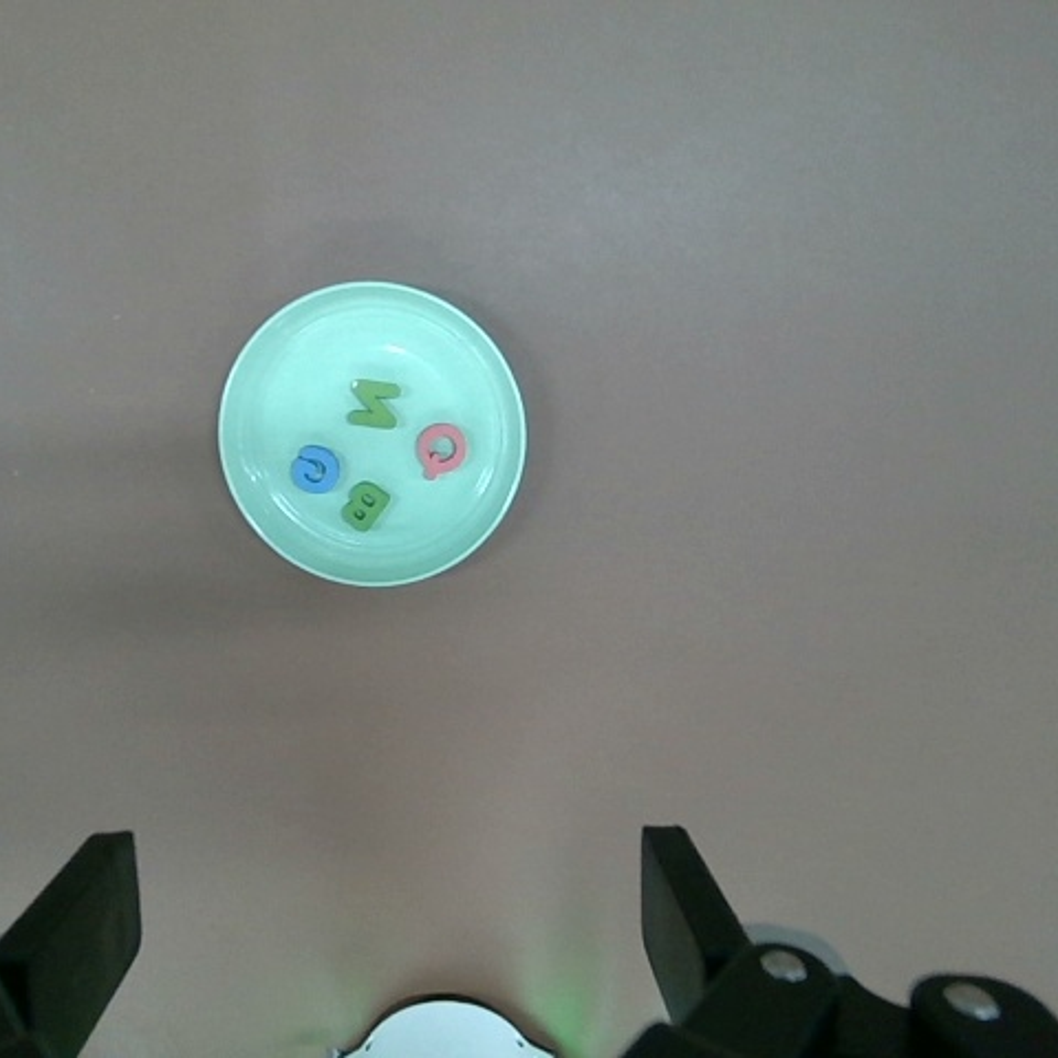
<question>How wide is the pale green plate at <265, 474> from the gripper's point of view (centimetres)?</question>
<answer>19.8 centimetres</answer>
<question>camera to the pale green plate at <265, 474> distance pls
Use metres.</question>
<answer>0.576 metres</answer>
